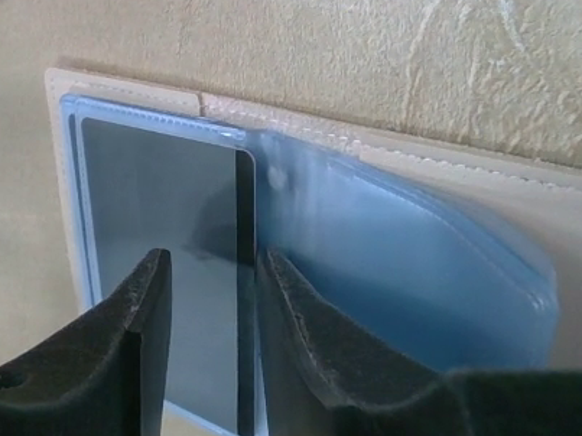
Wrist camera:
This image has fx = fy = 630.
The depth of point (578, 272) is 0.115 m.
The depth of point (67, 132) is 0.177 m.
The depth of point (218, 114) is 0.147 m.
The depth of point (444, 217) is 0.122 m.
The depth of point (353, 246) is 0.134 m.
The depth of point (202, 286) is 0.164 m.
